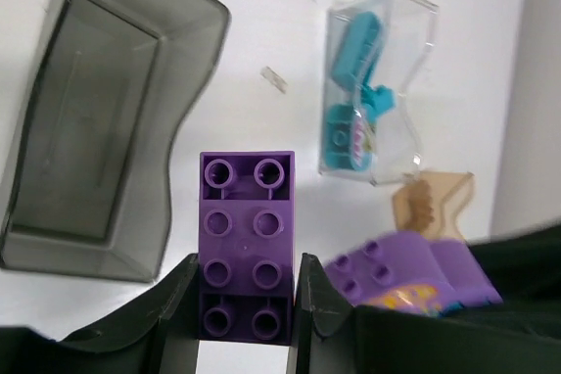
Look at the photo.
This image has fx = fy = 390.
Longest side of the small purple plastic toy brick at 246,187 — how long in centimetres?
Answer:
6.4
Planning a pinch grasp: is the small purple plastic toy brick at 246,187 narrower than the 2.1 cm finger gap? (Y/N)
Answer:
N
